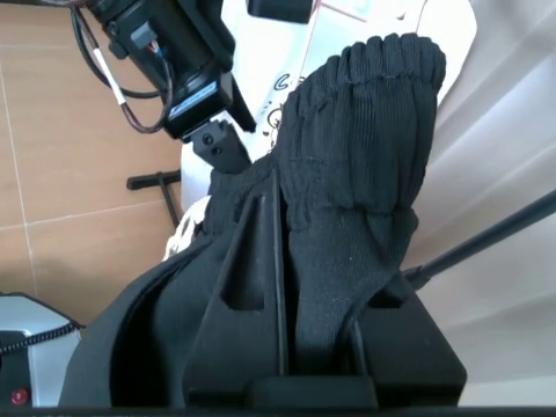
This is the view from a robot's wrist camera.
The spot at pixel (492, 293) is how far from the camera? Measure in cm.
approximately 80.1 cm
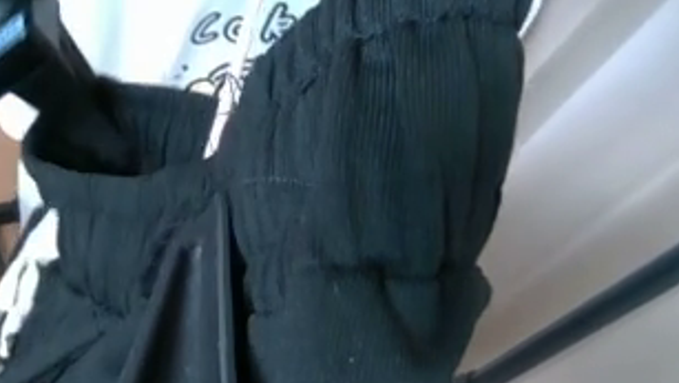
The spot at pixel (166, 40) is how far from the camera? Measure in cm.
approximately 69.1 cm
